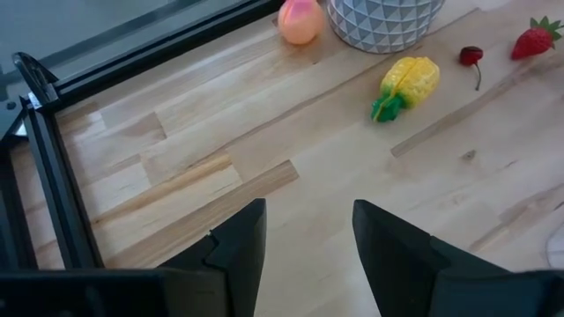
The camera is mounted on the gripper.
Which would a vertical shutter slit moving right-to-left across the frame expose first, the yellow pineapple or the strawberry at x=535, y=40?
Answer: the strawberry
Which side of the strawberry at x=535, y=40, right or left in the camera view, faces away from the yellow pineapple?
Answer: right
